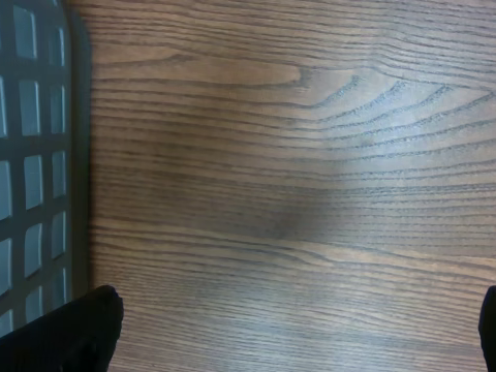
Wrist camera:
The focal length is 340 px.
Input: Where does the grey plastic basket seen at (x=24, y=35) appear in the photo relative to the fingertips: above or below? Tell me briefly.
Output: The grey plastic basket seen at (x=24, y=35) appears above the fingertips in the photo.
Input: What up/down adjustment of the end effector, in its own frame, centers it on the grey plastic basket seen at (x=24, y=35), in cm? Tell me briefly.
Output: Shift 6.7 cm up.
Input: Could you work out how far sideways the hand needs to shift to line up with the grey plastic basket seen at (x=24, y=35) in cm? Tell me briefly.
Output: It's 12.5 cm left.
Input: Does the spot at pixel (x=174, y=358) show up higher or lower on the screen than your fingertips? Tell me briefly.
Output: The spot at pixel (x=174, y=358) is lower in the picture.
